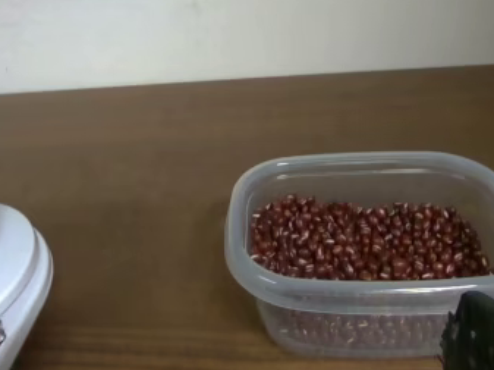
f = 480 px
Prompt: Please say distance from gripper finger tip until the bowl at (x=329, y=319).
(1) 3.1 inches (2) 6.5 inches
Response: 2

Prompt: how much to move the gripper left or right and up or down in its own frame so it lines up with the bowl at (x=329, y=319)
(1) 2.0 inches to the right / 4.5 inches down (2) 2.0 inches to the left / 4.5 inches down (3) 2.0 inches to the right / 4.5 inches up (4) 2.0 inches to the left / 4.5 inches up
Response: 1

